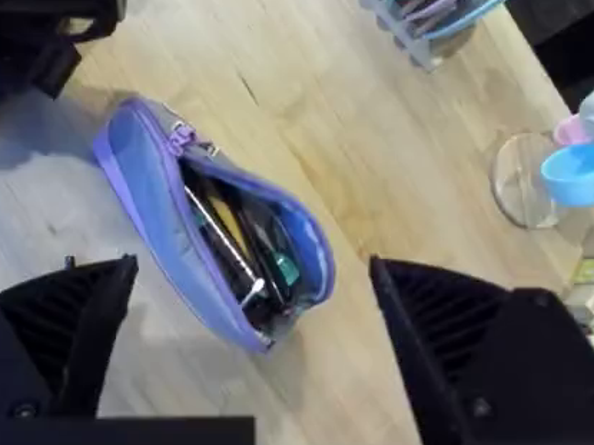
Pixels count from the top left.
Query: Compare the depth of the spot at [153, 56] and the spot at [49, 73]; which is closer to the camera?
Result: the spot at [49, 73]
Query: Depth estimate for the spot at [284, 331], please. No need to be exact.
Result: ~41 cm
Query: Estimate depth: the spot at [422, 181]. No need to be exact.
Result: ~53 cm
